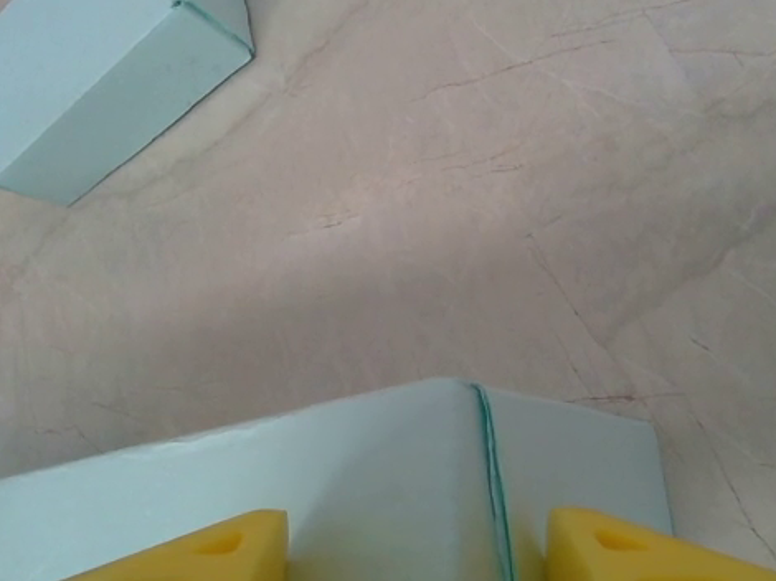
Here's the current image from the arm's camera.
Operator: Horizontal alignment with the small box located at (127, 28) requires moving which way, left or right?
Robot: I'd say left.
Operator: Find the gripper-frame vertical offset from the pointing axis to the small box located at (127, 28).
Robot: In the gripper's own frame, the vertical correction needed to align with the small box located at (127, 28) is 5.5 cm up.
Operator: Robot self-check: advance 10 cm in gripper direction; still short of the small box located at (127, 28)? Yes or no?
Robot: Yes.
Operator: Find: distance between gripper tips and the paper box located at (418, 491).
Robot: About 1.1 cm from the paper box located at (418, 491).
